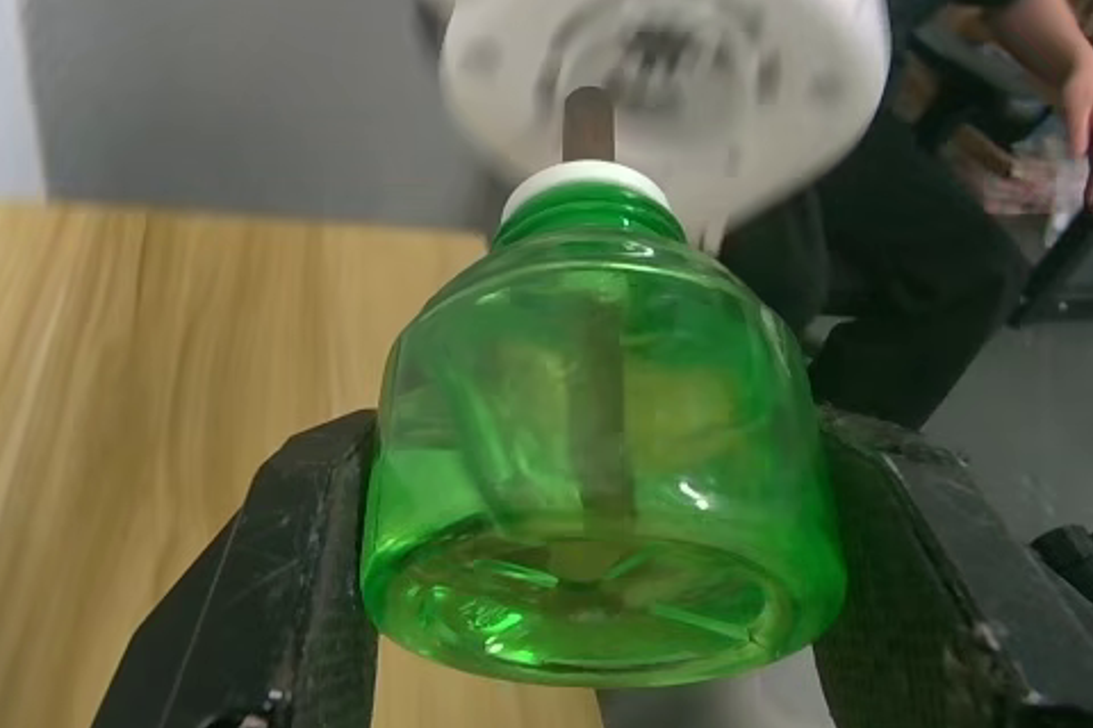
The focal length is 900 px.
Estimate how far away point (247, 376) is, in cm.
45.1
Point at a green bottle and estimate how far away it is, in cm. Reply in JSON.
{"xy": [597, 513], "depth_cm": 6.8}
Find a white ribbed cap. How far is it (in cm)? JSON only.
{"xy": [588, 171], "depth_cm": 9.6}
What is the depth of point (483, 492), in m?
0.070
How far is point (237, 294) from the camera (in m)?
0.497
